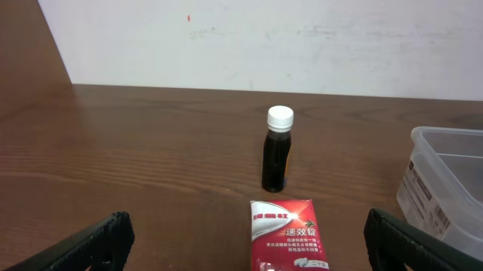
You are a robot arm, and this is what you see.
Operator: Which direction of camera yaw, right or left, would take the container seen at (440, 193) farther from the middle of the image?
Robot: left
Operator: If y increases upward from the bottom of the image, is the y of the red packet seen at (287, 245) minus the y of the white cap seen at (281, 113) negative or positive?
Robot: negative
Operator: Turn this picture through a full turn: is the container seen at (440, 193) then on the left or right of it?
Robot: right
